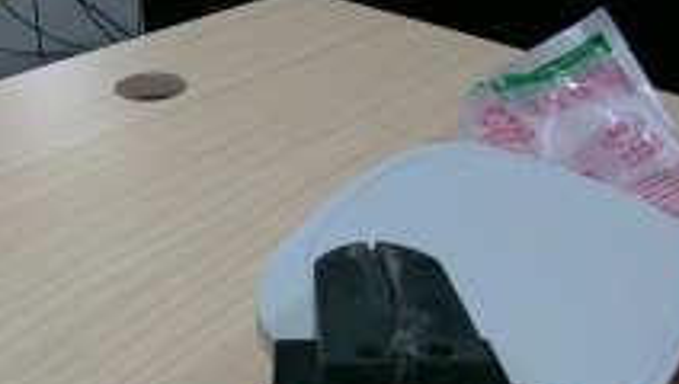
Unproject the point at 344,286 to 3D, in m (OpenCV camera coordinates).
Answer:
(0.001, 0.014, 0.103)

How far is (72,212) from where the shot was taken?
0.345m

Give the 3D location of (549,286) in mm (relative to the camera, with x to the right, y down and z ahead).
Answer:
(37, 17, 124)

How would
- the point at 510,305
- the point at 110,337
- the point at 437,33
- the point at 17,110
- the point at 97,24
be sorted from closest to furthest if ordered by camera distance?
the point at 510,305, the point at 110,337, the point at 17,110, the point at 437,33, the point at 97,24

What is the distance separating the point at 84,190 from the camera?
36.3 cm

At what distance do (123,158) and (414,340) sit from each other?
1.121ft

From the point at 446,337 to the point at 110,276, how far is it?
9.80 inches

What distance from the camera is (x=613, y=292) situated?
123 millimetres

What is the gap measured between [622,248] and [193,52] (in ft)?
1.493

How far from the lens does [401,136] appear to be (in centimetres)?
44.3

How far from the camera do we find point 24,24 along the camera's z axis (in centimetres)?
160.9

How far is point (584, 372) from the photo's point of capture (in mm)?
108

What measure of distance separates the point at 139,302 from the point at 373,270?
201 millimetres

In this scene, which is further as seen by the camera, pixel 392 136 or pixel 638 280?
pixel 392 136

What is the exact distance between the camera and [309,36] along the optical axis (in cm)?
59.2

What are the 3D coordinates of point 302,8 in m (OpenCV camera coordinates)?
(-0.034, -0.167, 0.653)

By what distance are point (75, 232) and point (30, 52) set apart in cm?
148.2

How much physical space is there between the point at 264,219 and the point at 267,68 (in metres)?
0.199

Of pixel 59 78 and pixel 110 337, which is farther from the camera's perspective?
pixel 59 78

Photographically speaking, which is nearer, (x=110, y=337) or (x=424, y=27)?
(x=110, y=337)

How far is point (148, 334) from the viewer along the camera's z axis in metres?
0.275

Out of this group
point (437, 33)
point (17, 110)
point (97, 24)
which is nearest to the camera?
point (17, 110)

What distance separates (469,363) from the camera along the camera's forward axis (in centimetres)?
7.9
